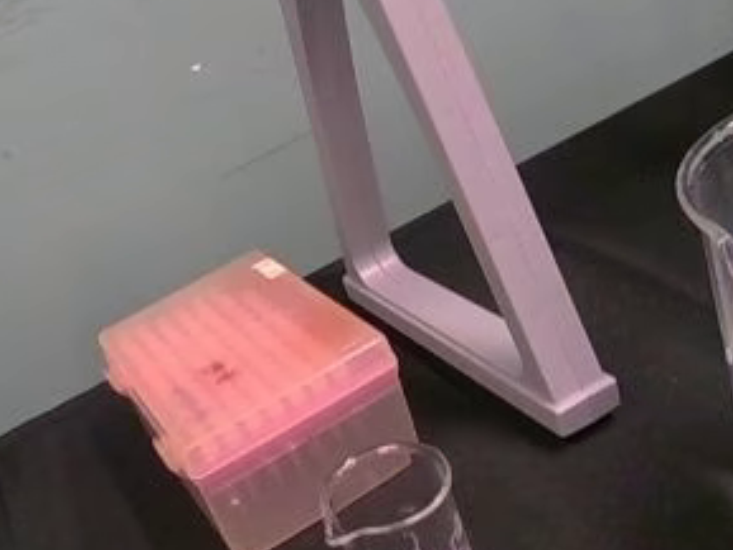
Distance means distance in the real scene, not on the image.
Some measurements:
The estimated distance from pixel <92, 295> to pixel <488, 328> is 0.414 meters.
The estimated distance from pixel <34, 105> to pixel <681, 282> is 0.423 meters.
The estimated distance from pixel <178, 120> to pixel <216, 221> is 0.081 meters.
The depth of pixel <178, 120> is 0.677 meters.
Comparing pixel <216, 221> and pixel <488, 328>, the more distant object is pixel <216, 221>.
